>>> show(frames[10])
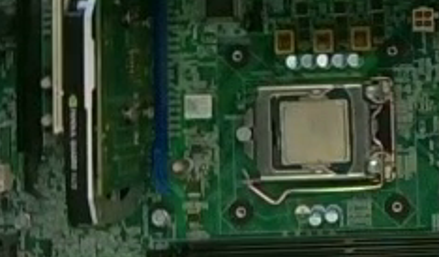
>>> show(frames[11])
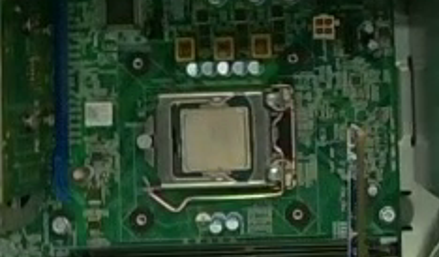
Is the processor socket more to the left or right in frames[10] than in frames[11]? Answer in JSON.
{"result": "right"}
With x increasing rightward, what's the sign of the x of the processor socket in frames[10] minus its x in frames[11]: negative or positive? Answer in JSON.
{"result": "positive"}
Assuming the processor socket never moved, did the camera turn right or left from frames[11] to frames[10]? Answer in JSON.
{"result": "left"}
